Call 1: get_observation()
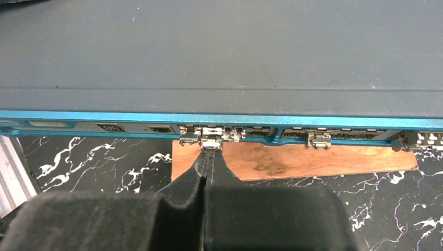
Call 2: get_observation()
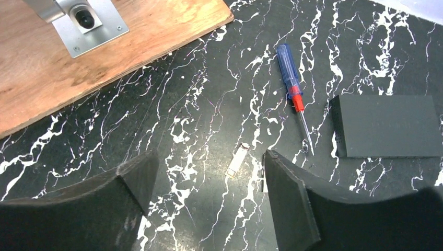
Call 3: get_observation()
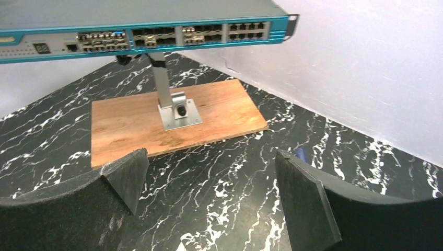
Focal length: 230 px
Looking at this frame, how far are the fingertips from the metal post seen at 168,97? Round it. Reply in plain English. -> Looks like 0.42m.
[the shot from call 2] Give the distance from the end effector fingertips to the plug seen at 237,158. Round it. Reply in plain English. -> Looks like 0.20m.
